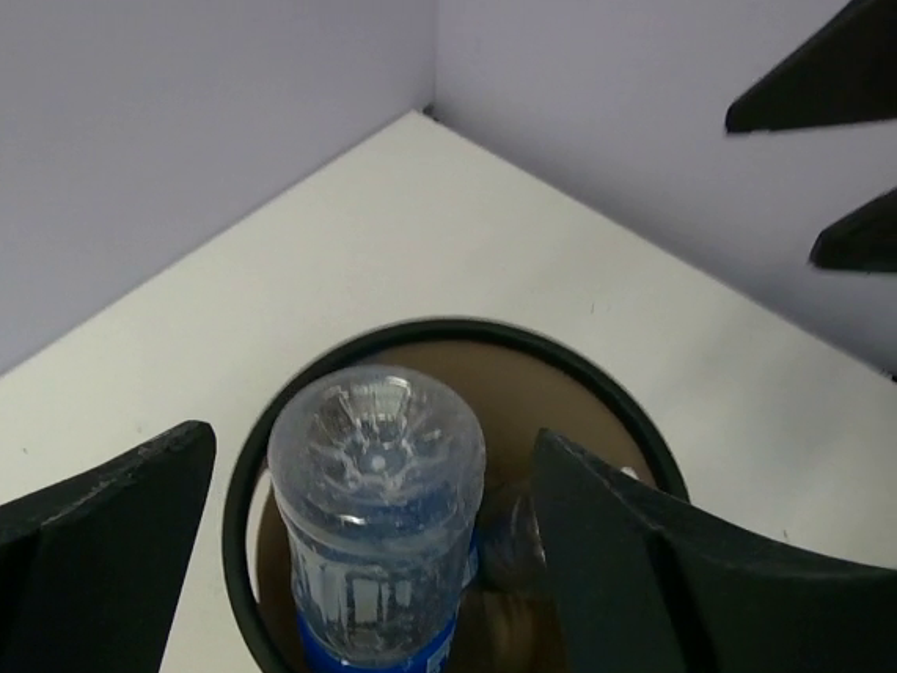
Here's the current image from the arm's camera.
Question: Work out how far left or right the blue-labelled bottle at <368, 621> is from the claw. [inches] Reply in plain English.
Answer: Maybe 0.1in to the left.

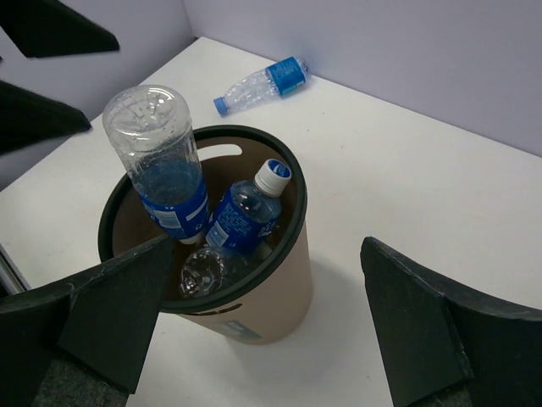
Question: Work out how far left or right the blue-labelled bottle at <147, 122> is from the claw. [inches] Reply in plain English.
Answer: Maybe 3.6in to the left.

